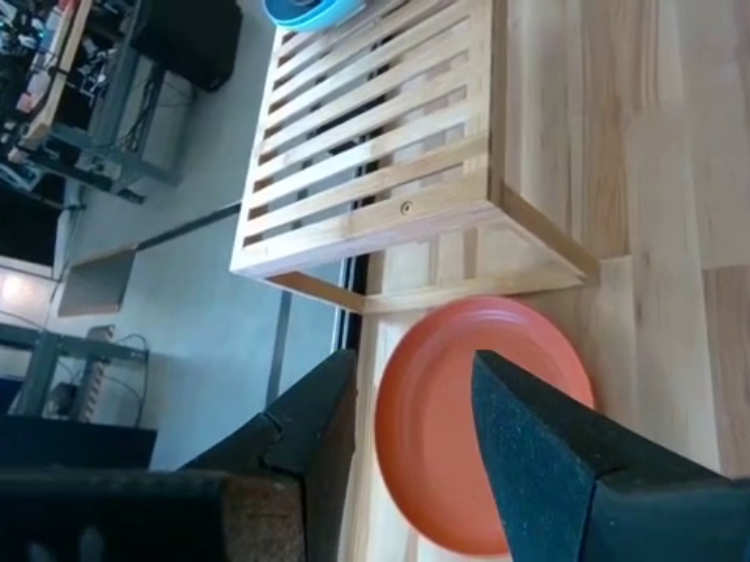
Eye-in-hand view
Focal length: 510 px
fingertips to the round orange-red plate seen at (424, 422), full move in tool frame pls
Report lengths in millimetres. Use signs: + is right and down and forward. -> (+34, +213, +285)
